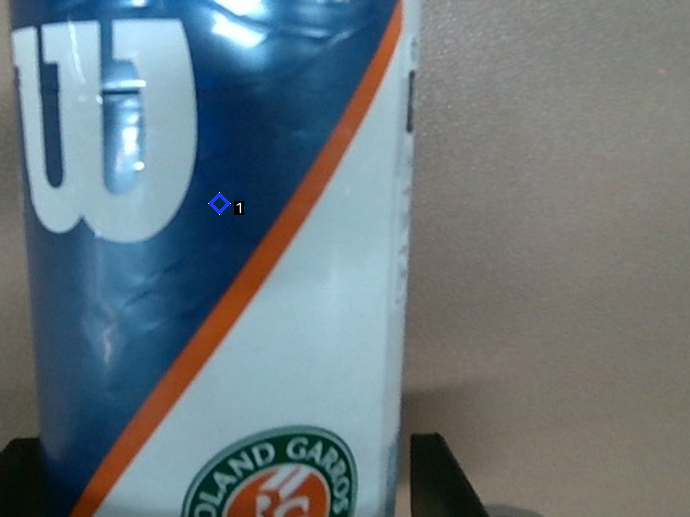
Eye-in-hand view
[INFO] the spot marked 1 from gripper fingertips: 9.9 centimeters
